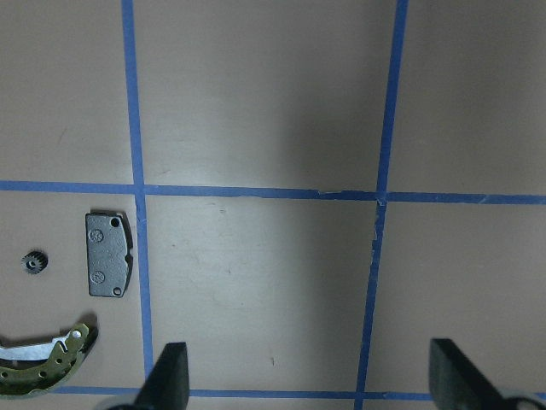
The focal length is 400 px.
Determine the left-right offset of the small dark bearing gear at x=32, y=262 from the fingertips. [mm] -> left: 262
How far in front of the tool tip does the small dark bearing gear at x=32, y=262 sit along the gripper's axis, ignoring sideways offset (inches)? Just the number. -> 9.4
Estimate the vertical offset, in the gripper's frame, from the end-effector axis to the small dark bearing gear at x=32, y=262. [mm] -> down: 27
